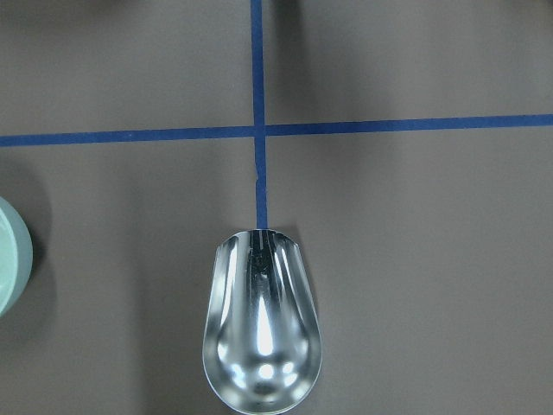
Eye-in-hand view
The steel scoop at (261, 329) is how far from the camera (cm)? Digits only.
33.6
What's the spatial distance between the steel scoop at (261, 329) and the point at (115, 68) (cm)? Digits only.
26.9
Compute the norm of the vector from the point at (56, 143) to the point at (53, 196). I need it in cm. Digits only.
4.9
